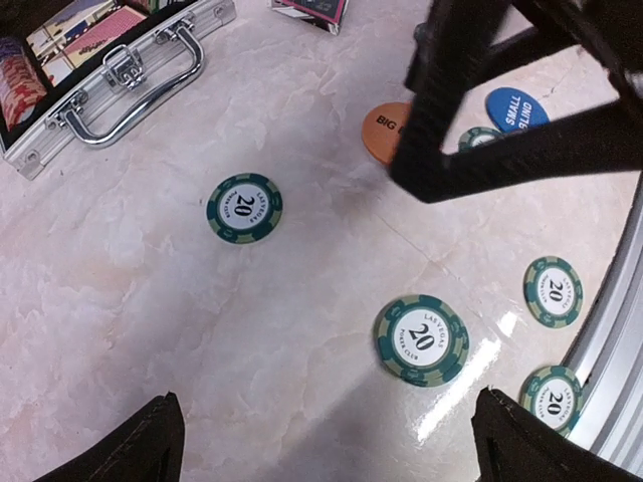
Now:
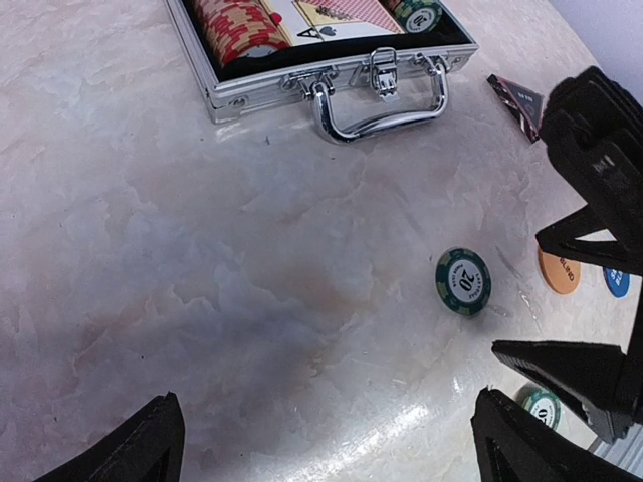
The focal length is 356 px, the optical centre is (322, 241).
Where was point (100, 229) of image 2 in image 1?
out of view
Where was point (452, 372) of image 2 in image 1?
[252, 310]
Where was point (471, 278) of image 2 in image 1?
[250, 200]
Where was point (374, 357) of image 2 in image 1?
[157, 317]
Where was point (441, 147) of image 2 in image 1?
[210, 94]
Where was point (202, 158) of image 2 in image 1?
[25, 209]
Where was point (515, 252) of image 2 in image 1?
[322, 149]
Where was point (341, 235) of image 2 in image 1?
[114, 218]
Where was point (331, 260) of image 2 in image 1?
[108, 243]
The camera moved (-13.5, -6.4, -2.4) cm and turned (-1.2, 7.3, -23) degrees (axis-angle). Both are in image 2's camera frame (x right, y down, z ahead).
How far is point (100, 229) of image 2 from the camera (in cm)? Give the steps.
In image 1: out of view, so can't triangulate
Estimated depth ~ 15.6 cm
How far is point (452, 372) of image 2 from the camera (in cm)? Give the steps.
In image 1: (252, 310)
Lens distortion: too large to triangulate
Estimated depth ~ 18.1 cm
